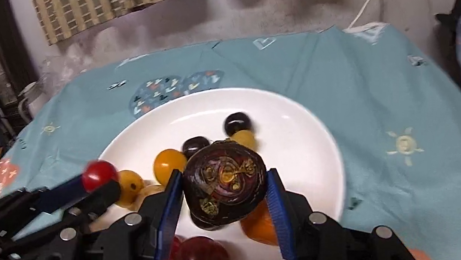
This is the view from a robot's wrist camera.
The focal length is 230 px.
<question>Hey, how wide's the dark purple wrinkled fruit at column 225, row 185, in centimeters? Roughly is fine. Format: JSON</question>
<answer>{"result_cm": 4}</answer>
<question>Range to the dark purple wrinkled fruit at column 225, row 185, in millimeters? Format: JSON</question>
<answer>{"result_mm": 108}</answer>
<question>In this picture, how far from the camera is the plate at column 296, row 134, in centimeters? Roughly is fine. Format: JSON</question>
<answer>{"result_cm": 23}</answer>
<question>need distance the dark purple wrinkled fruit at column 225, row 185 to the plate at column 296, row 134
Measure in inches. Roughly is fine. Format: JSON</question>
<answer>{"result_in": 5}</answer>
